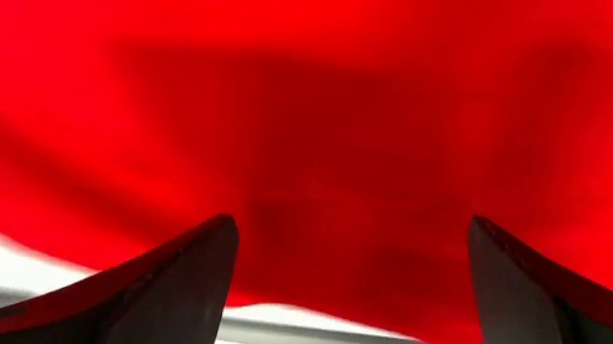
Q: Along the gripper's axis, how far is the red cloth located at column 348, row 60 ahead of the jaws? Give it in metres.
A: approximately 0.019 m
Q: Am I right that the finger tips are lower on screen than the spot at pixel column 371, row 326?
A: no
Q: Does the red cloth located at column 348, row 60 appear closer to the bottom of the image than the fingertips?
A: no
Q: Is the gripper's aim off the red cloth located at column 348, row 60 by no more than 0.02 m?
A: no
